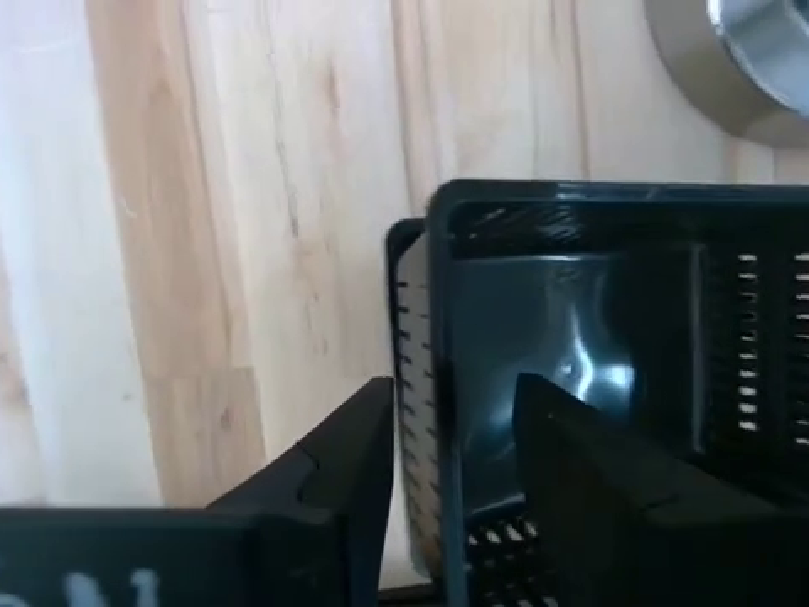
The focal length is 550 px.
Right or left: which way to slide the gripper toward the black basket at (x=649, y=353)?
right
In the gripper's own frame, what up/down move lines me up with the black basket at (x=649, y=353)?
down by 4.1 centimetres
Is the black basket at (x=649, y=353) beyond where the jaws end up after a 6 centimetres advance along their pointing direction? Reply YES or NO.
YES
